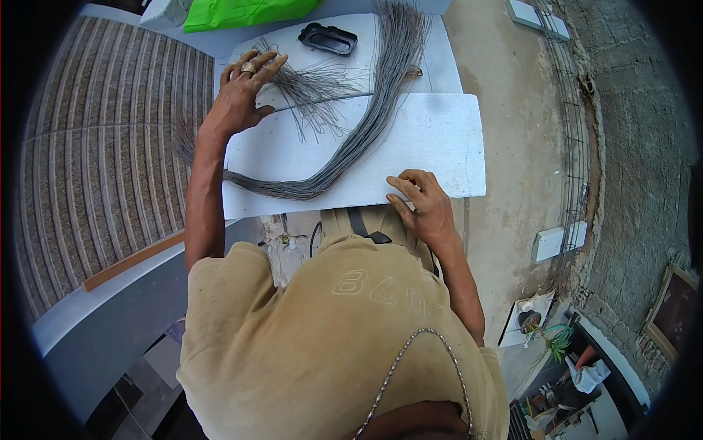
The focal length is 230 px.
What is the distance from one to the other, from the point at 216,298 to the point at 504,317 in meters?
1.985

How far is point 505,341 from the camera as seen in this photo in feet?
4.961

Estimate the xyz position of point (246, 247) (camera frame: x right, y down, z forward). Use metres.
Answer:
(-0.140, 0.036, 0.250)

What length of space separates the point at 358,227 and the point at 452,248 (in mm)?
175

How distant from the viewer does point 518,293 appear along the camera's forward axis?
4.540 feet

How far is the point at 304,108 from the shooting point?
0.363m

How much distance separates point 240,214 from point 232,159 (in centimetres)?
11.8

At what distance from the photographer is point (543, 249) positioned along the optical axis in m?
1.213

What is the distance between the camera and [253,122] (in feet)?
0.929

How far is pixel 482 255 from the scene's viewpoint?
1334 mm

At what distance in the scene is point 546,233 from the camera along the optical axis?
1186 millimetres

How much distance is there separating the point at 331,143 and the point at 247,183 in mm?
170

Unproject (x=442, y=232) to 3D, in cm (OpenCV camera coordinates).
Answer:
(13.0, 2.2, 33.9)

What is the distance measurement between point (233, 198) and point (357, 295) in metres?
0.352

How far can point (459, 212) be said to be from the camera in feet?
4.214

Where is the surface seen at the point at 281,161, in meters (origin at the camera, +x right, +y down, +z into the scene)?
(-0.145, -0.104, 0.389)

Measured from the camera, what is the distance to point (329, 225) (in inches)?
17.98
